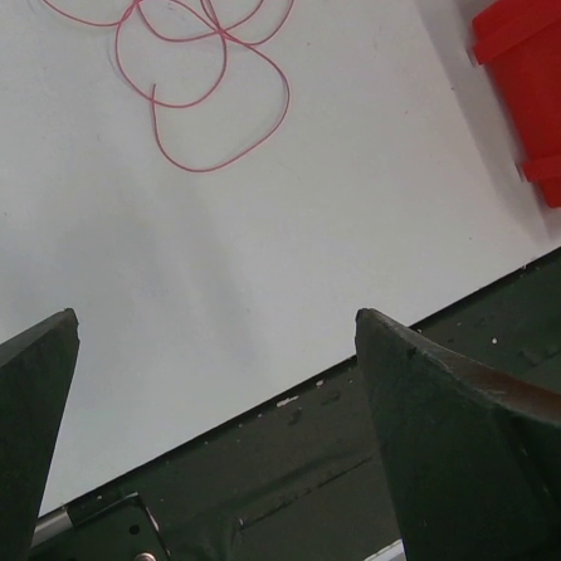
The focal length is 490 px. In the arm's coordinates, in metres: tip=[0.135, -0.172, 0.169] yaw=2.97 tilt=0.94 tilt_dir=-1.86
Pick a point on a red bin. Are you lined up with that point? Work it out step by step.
Red bin: pixel (547, 39)
Spot straight below the gripper: (177, 304)
Error right in the image ~ 0.218 m
Error up in the image ~ 0.158 m
Image right, in the arm's axes = (cos(yaw), sin(yaw)) = (cos(2.97), sin(2.97)) = (-0.985, 0.171)
Image up, in the arm's axes = (-sin(yaw), cos(yaw)) = (-0.171, -0.985)
Move = error right * image right + error up * image up = 0.218 * (-0.985, 0.171) + 0.158 * (-0.171, -0.985) = (-0.242, -0.118) m
New position = tip + move = (0.135, -0.172) + (-0.242, -0.118) = (-0.107, -0.290) m
Distance to move = sqrt((-0.242)**2 + (-0.118)**2) = 0.269 m
Lined up (within 0.02 m)? 0.269 >= 0.02, so no
